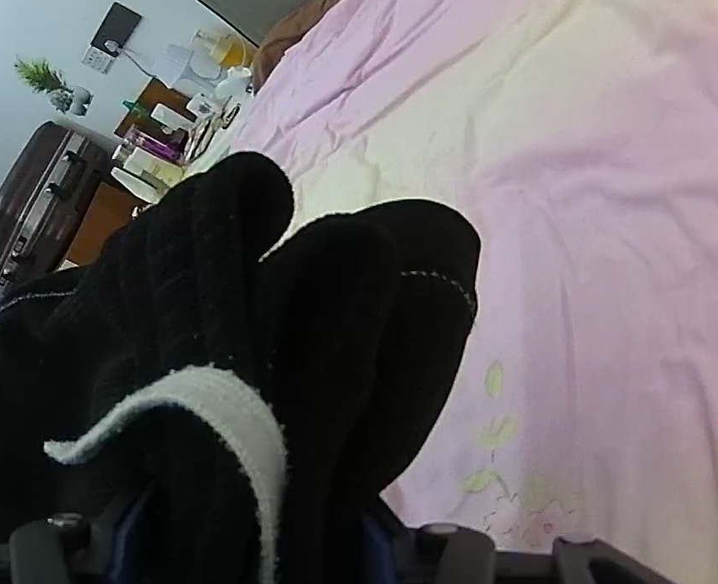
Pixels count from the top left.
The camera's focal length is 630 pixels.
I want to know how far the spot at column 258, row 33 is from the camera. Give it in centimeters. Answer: about 124cm
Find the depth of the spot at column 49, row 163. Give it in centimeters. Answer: about 165cm
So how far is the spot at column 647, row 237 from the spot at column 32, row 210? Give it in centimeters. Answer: about 165cm
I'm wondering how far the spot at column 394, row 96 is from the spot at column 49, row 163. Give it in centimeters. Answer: about 137cm
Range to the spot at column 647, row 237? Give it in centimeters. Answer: about 33cm
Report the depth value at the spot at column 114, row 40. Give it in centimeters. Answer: about 150cm
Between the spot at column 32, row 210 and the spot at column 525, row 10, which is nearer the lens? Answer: the spot at column 525, row 10
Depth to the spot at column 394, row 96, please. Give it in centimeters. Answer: about 66cm
